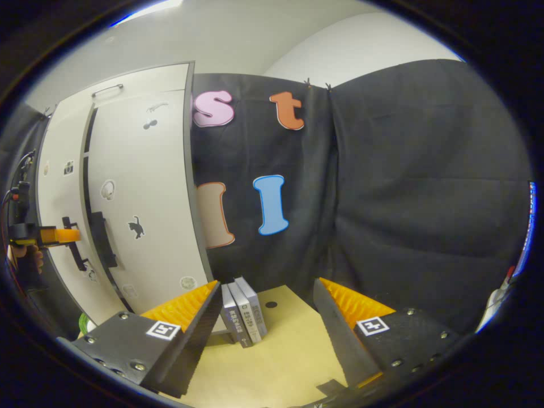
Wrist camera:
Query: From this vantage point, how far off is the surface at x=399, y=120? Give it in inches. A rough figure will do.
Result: 23 inches.
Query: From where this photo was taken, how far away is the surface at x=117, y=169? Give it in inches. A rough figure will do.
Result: 12 inches.
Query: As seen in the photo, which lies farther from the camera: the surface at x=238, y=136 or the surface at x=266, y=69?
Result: The surface at x=266, y=69.
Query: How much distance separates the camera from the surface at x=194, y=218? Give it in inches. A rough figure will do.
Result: 15 inches.
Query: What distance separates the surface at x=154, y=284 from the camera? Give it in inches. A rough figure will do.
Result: 13 inches.
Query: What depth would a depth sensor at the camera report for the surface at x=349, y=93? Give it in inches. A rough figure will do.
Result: 31 inches.
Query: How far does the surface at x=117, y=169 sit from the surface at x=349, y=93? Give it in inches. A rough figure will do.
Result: 44 inches.
